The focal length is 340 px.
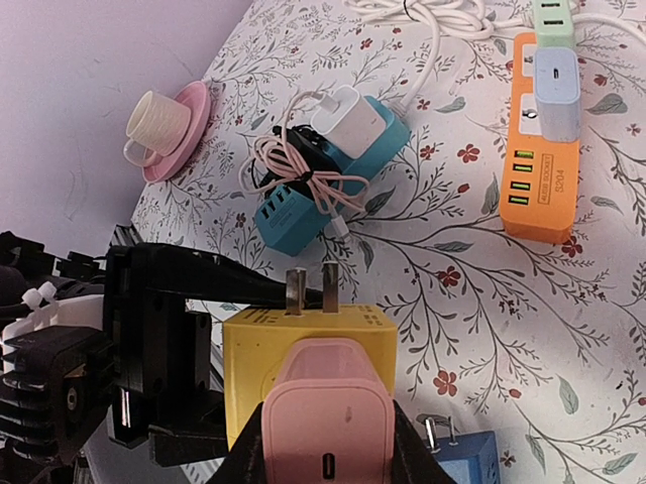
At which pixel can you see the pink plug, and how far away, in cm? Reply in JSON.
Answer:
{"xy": [328, 424], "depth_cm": 6.8}

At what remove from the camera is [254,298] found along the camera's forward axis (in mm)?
139

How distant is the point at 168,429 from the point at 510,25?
0.38 meters

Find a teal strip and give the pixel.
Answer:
(353, 172)

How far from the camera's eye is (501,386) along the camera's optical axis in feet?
0.61

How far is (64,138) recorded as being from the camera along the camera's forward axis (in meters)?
0.52

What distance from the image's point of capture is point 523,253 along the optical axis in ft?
0.66

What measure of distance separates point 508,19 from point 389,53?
0.425ft

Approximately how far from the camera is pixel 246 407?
4.17 inches

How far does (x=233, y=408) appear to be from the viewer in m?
0.11

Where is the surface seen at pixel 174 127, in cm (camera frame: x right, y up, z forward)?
(-25.3, 19.0, 52.2)

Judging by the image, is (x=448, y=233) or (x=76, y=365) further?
(x=448, y=233)

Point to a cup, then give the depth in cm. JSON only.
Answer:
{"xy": [167, 125], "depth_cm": 51.3}

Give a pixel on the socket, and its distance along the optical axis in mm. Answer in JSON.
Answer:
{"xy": [252, 348], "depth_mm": 108}

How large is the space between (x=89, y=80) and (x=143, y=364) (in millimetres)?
637

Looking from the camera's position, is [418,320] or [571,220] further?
[418,320]

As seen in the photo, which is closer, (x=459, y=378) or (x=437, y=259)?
(x=459, y=378)

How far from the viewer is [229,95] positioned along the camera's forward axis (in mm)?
500

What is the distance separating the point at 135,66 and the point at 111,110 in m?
0.10

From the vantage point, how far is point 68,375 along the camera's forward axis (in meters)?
0.07

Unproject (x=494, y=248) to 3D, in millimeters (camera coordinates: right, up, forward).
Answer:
(115, -6, 215)
